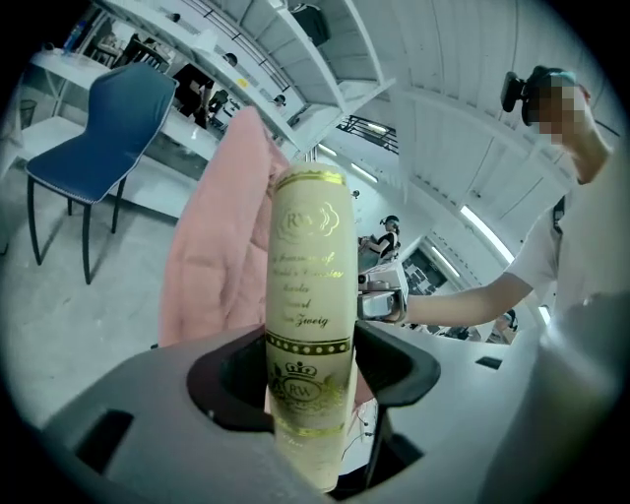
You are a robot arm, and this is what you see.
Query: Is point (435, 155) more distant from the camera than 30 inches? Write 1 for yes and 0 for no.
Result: 1
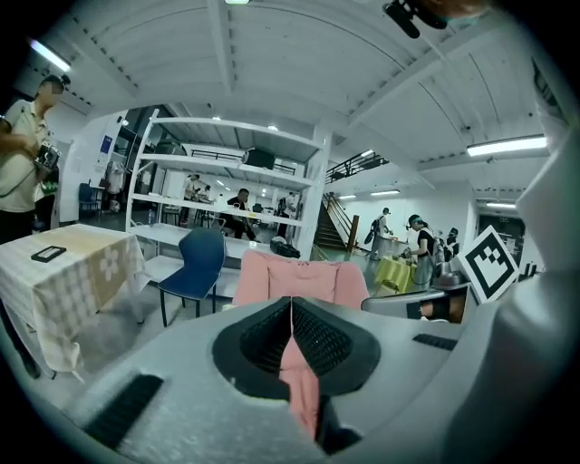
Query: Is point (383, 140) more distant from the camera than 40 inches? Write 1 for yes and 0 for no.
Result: 1
